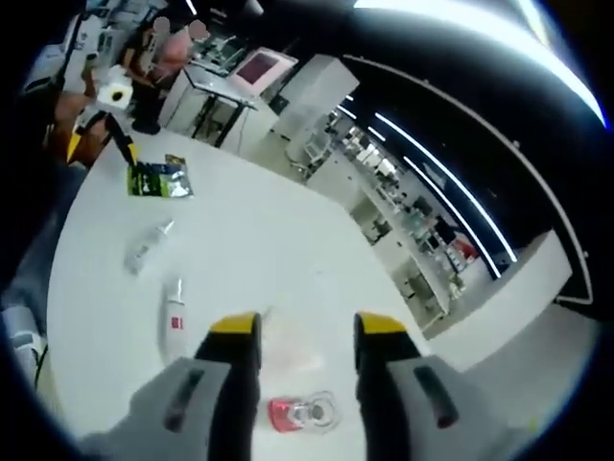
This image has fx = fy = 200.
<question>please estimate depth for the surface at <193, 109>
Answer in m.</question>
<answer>1.46</answer>
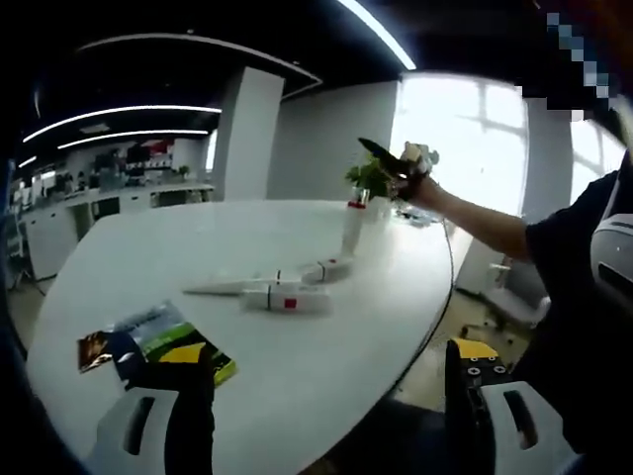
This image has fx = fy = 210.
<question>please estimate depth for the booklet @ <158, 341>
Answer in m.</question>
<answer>0.16</answer>
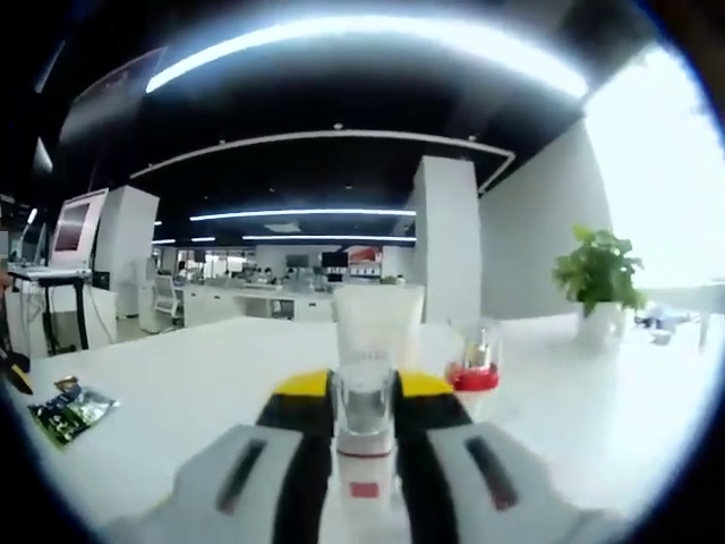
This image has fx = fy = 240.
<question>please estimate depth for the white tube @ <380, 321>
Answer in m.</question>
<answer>0.14</answer>
